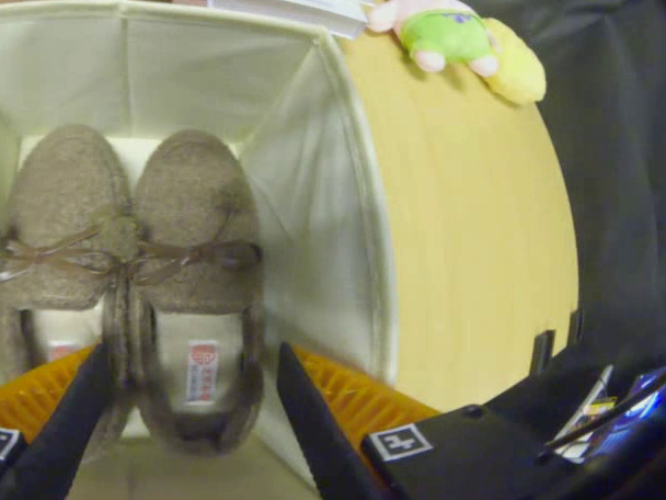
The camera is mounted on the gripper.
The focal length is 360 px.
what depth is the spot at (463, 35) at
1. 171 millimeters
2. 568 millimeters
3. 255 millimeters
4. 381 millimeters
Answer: 4
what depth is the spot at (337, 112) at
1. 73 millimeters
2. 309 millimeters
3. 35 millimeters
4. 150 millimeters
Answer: 4
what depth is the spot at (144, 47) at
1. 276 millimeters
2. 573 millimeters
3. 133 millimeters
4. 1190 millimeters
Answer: 3
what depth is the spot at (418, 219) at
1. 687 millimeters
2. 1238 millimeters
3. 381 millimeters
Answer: 3
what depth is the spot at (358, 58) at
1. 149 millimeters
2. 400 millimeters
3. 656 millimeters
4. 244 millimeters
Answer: 2
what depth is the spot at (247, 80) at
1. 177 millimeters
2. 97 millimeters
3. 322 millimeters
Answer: 1
